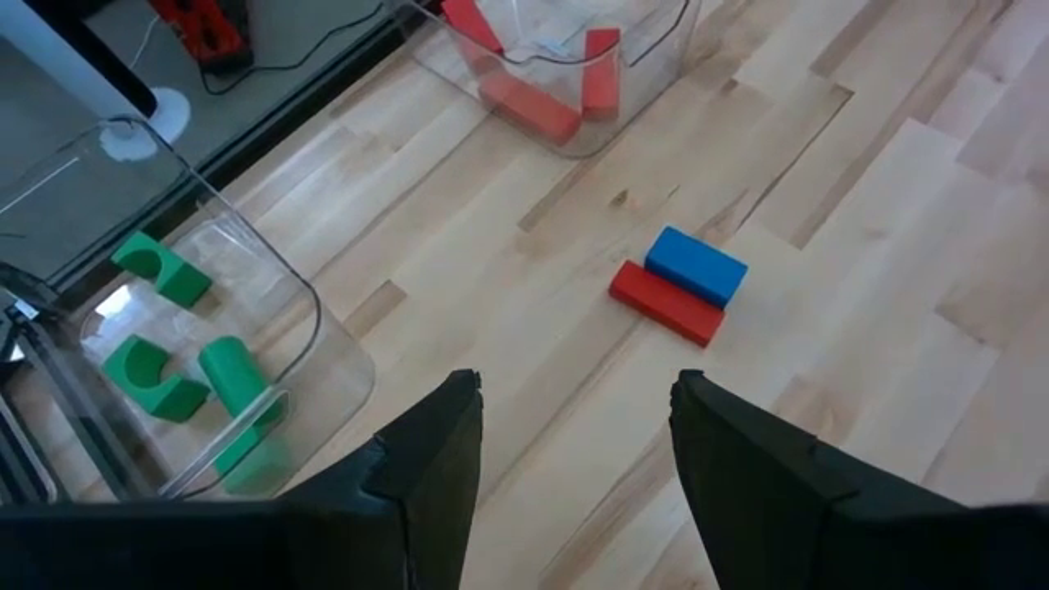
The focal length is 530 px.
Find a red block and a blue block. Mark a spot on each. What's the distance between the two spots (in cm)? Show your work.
Red block: pixel (649, 294), depth ≈ 35.7 cm
Blue block: pixel (694, 264), depth ≈ 34.7 cm
Difference in the image plane ≈ 3.3 cm
Depth difference = 35.7 - 34.7 = 1.0 cm
Total distance = sqrt(difference in the image plane^2 + depth difference^2) = sqrt(3.3^2 + 1.0^2) = 3.4 cm
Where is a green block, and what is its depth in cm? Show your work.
Position in the image: (143, 256)
Opposite edges: (125, 244), (198, 295)
Size in the image = sqrt((198 - 125)^2 + (295 - 244)^2) = 89 px
Real size ≈ 6.8 cm
Distance = focal length * real size / size in the image = 530 * 6.8 / 89 = 40.5 cm
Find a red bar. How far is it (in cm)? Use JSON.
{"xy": [518, 100], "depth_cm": 43.7}
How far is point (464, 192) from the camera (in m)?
0.429
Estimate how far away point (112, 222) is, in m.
0.426
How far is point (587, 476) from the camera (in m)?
0.328
